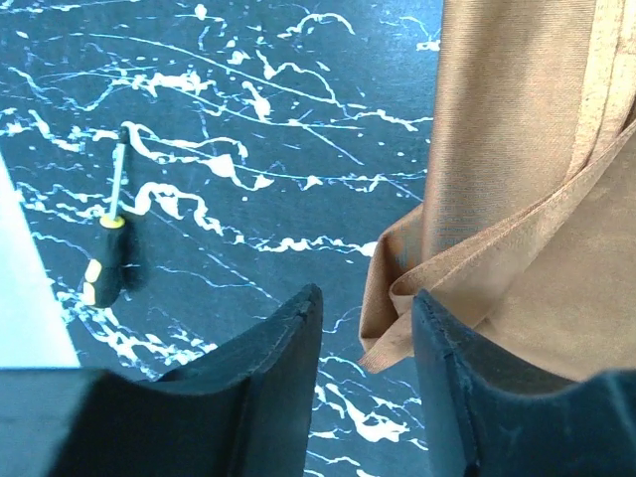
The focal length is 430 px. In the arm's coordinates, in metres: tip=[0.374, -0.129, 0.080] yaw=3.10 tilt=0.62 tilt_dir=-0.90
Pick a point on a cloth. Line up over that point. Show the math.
Cloth: at (600, 234)
Where the gripper would land: (420, 234)
Offset right in the image ≈ 0.073 m
Offset up in the image ≈ 0.011 m
Image right, in the arm's axes = (cos(yaw), sin(yaw)) = (cos(3.10), sin(3.10)) = (-0.999, 0.042)
Image up, in the arm's axes = (-sin(yaw), cos(yaw)) = (-0.042, -0.999)
Move = offset right × image right + offset up × image up = 0.073 × (-0.999, 0.042) + 0.011 × (-0.042, -0.999) = (-0.073, -0.008) m
New position = tip + move = (0.374, -0.129) + (-0.073, -0.008) = (0.301, -0.137) m
Length of the move = √((-0.073)² + (-0.008)²) = 0.073 m
Lined up already (within 0.02 m)? 0.073 ≥ 0.02, so no
